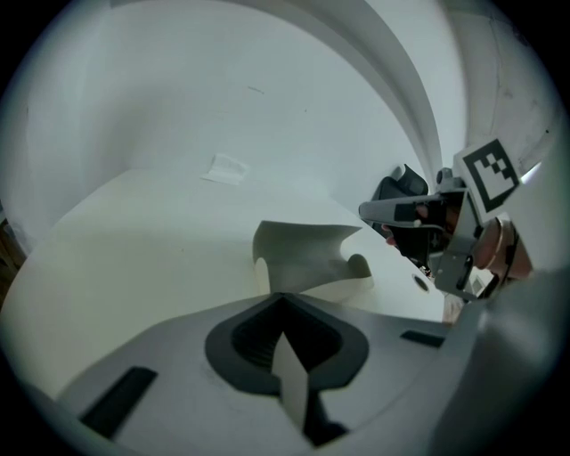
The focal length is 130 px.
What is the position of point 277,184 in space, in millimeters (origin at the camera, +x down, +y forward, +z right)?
(-160, 479, -28)

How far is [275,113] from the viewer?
33.9 centimetres

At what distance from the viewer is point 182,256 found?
128 mm

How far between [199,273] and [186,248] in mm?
43

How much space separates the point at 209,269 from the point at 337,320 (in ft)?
0.425

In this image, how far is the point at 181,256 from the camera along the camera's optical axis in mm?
128

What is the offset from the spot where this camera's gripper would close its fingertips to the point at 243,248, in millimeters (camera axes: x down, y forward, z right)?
(-26, 64, -63)

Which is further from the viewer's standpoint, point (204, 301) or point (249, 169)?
point (249, 169)

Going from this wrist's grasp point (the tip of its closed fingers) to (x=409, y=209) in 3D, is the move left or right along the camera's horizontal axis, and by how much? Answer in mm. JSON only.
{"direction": "right", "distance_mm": 123}

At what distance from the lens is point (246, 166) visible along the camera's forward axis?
409 mm

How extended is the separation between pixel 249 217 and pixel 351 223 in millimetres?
315

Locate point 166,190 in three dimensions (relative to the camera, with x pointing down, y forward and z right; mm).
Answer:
(-81, 226, -251)

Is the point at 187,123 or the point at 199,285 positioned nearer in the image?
the point at 199,285

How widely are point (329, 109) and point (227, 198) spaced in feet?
1.545

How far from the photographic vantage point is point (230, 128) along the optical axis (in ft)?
1.052

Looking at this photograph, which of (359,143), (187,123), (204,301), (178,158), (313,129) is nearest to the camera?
(204,301)

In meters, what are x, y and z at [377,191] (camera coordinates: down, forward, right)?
(-0.246, 0.771, 0.609)

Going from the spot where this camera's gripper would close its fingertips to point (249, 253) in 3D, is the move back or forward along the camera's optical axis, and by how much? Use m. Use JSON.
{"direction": "forward", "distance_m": 0.061}

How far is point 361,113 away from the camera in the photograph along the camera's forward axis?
419 millimetres

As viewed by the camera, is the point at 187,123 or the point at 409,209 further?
the point at 187,123

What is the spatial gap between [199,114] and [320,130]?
39.5 centimetres

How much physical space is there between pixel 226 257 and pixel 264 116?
416 mm

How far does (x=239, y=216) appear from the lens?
0.770 ft

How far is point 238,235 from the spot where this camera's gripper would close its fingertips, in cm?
12.1

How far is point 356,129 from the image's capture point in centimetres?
46.2

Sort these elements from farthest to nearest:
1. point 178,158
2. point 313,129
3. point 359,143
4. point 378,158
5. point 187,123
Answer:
1. point 378,158
2. point 359,143
3. point 313,129
4. point 178,158
5. point 187,123

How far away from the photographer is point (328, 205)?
1.587 feet
